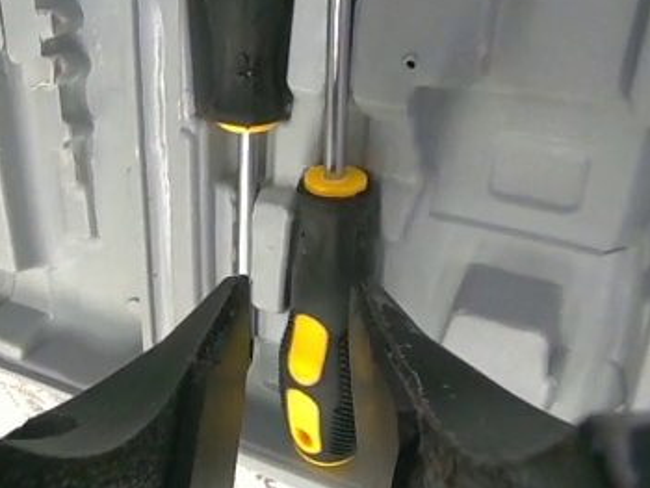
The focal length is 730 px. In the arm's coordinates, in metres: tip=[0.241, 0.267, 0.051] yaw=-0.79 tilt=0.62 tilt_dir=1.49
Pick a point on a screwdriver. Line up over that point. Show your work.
Screwdriver: at (329, 251)
Where the gripper would land: (341, 248)
Gap right in the picture ≈ -0.003 m
Gap up in the picture ≈ -0.001 m
Picture right, in the arm's axes = (cos(yaw), sin(yaw)) = (cos(-0.79), sin(-0.79)) = (0.704, -0.710)
Picture up, in the arm's axes = (-sin(yaw), cos(yaw)) = (0.710, 0.704)
Move = gap right × picture right + gap up × picture up = -0.003 × (0.704, -0.710) + (-0.001) × (0.710, 0.704) = (-0.003, 0.001) m
New position = tip + move = (0.241, 0.267) + (-0.003, 0.001) = (0.238, 0.268) m
Length of the move = √((-0.003)² + 0.001²) = 0.003 m
Already lined up (within 0.02 m)? 0.003 < 0.02, so yes
